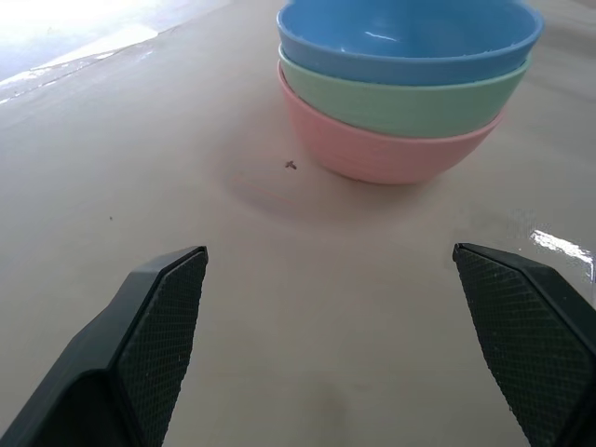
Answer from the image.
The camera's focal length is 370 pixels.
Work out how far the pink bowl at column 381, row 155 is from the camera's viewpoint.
0.181 metres.
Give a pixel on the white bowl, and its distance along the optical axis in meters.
Not visible.
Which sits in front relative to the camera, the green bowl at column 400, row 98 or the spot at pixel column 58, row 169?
The green bowl at column 400, row 98.
